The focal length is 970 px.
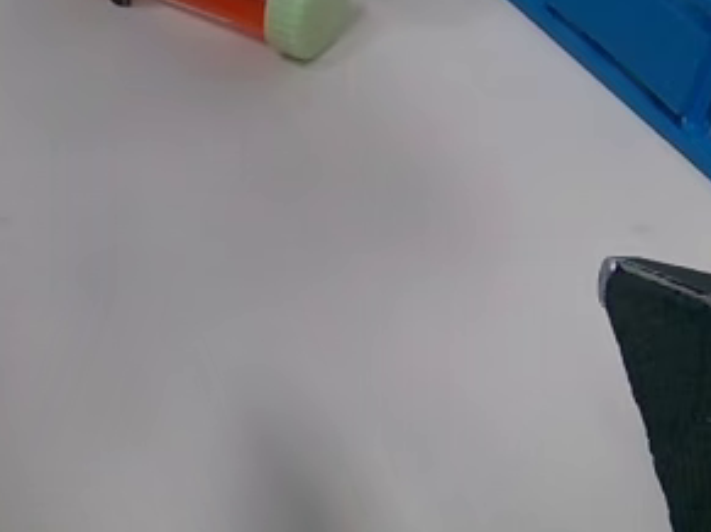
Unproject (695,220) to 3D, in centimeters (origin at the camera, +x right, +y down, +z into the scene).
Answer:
(8.8, -1.2, 27.9)

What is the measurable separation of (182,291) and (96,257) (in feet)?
0.082

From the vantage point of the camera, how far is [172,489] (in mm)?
199

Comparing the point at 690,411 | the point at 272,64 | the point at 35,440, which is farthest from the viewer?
the point at 272,64

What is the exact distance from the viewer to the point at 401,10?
33.7cm

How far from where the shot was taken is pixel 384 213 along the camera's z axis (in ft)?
0.873

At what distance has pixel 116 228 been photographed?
0.250m

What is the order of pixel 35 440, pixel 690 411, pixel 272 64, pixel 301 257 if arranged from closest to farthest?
pixel 690 411, pixel 35 440, pixel 301 257, pixel 272 64

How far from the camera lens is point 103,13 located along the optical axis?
0.318 m

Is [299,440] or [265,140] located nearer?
[299,440]

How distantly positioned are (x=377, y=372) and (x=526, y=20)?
163 mm

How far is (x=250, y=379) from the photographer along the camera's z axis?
0.220 metres

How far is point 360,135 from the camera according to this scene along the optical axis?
28.9cm

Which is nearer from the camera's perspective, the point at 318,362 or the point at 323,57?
the point at 318,362

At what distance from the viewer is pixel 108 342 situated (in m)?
0.223

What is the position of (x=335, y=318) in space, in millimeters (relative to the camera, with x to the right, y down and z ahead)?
(-5, 12, 236)

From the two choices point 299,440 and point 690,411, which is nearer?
point 690,411

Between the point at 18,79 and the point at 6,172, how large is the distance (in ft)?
0.143

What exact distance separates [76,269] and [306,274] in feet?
0.189

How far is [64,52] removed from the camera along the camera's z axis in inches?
11.84

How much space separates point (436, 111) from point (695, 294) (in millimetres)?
217

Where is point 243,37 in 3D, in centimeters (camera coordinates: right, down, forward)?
(-3.6, -7.4, 31.5)

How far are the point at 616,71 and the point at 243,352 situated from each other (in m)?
0.158
